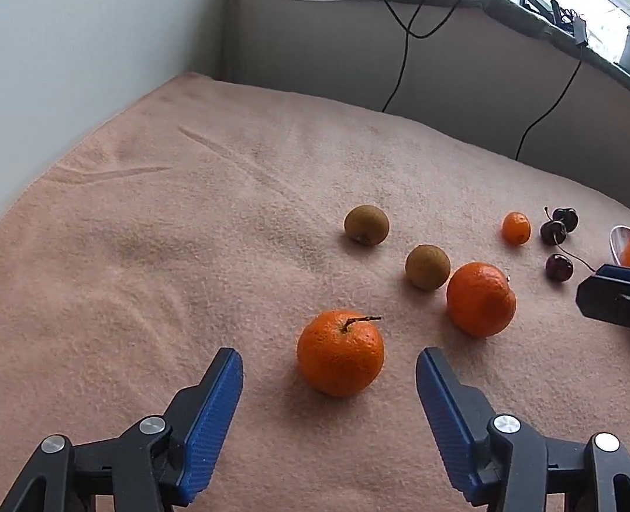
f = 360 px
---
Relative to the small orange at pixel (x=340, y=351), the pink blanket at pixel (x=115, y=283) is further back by 2.9 cm.
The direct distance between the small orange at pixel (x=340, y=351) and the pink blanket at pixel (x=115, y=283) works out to 12.1 cm.
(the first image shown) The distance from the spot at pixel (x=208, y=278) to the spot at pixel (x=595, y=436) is 17.8 cm.
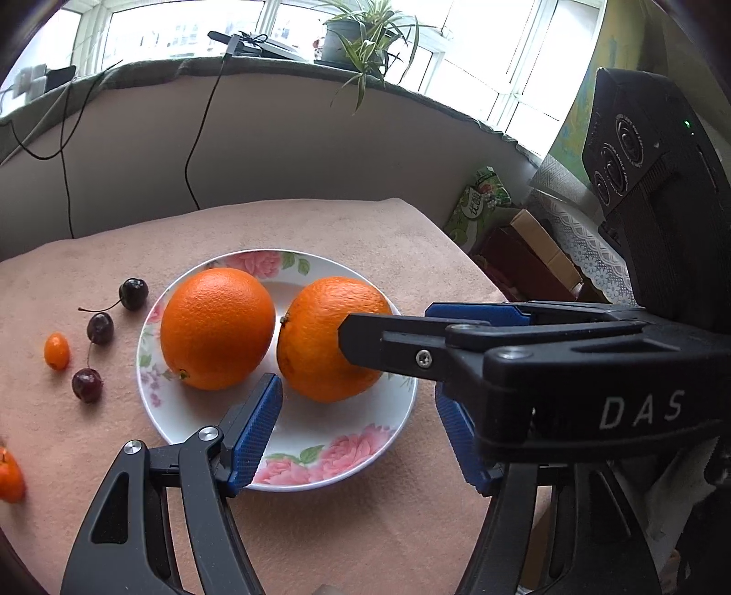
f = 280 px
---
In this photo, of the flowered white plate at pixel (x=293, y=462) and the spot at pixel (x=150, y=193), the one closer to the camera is the flowered white plate at pixel (x=293, y=462).
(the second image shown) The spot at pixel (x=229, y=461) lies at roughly 6.6 cm from the camera.
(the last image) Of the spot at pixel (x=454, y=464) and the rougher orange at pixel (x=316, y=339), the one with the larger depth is the spot at pixel (x=454, y=464).
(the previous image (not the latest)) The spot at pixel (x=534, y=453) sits 5.9 cm from the camera.
